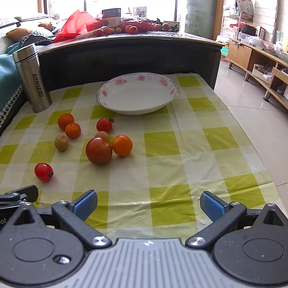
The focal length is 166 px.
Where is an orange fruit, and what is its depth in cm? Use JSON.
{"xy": [122, 145], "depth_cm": 24.5}
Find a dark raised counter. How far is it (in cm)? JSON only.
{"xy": [124, 53], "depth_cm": 38.9}
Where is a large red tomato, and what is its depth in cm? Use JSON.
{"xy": [99, 150], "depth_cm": 23.0}
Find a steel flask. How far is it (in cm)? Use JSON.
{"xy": [32, 78], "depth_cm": 29.6}
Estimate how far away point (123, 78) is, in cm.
39.3
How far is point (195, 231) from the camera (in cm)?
17.5
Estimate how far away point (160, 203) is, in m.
0.20
